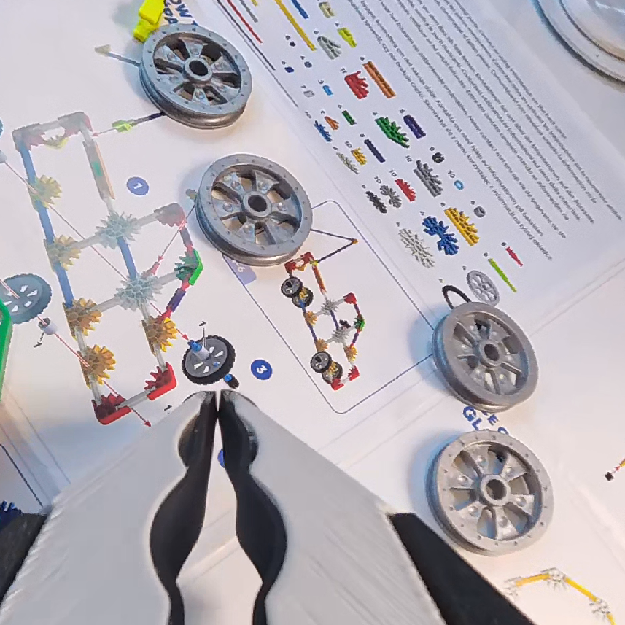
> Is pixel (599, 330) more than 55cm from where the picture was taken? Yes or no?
No
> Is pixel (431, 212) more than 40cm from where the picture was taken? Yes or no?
No
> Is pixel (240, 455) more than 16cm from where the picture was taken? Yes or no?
No
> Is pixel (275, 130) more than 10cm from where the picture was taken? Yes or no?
Yes
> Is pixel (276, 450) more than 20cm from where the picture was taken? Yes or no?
No
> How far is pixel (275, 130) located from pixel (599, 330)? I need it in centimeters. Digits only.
14.5
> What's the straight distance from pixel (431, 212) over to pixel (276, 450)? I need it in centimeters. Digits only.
16.0
